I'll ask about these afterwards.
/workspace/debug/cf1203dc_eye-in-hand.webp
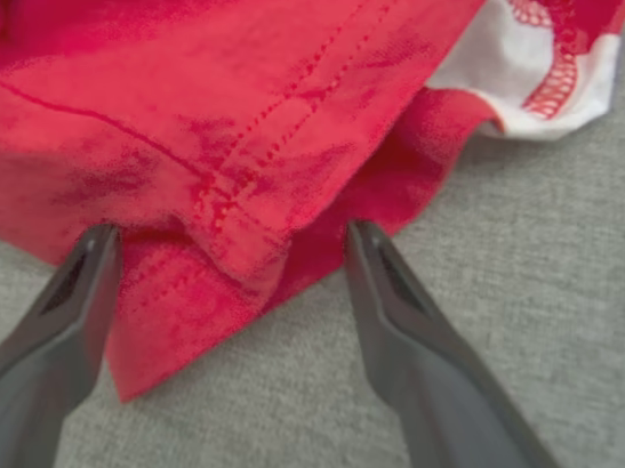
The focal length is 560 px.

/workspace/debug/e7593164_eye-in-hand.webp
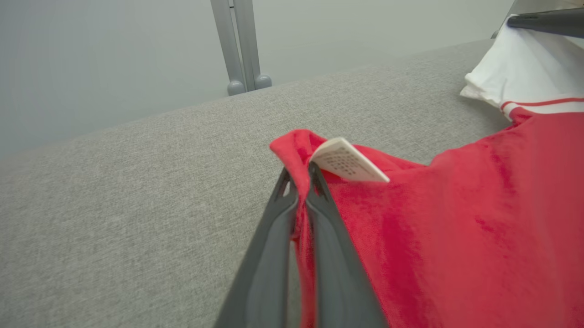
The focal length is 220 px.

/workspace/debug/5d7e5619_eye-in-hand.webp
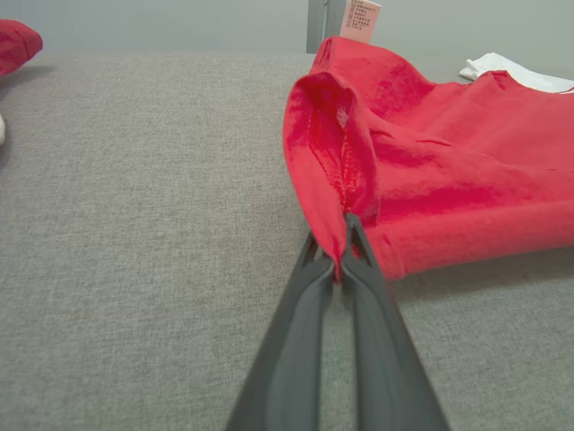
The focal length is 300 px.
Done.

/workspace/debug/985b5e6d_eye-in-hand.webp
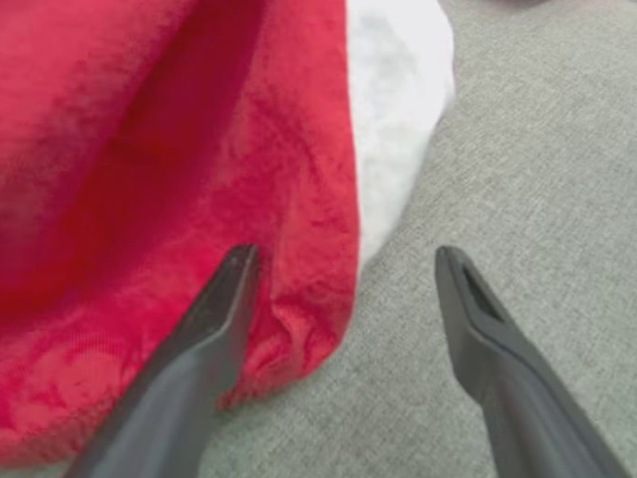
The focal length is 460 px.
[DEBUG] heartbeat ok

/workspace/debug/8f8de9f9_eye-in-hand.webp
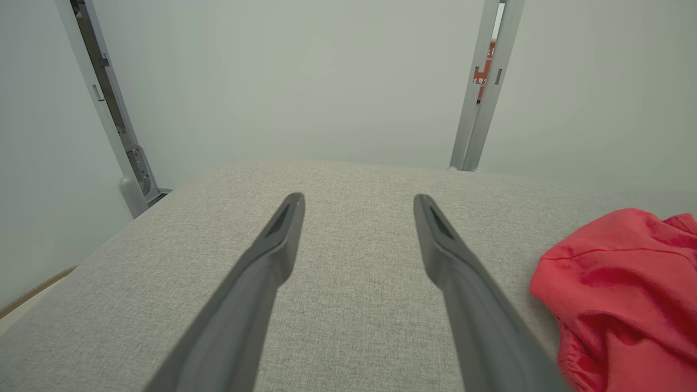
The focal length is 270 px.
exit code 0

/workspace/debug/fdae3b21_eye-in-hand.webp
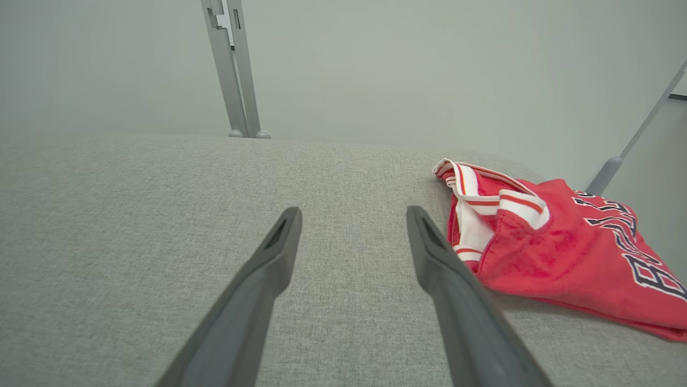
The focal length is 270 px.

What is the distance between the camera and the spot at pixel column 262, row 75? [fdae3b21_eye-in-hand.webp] Around 59.2cm
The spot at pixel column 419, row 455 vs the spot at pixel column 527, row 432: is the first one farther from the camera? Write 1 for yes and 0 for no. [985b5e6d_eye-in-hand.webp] 1
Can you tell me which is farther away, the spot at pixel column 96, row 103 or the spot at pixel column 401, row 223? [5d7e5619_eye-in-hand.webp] The spot at pixel column 96, row 103
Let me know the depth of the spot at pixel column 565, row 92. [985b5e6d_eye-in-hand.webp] Around 22.9cm
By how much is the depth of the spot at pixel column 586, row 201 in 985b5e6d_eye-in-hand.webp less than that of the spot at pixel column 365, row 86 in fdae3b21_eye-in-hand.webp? 42.1cm
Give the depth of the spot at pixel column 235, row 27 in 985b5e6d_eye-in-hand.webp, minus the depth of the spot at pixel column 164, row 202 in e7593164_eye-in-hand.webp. -5.6cm
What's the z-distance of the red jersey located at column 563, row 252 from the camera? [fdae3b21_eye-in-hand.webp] Around 19.2cm
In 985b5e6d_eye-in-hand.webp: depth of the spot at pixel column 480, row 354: Around 8.0cm
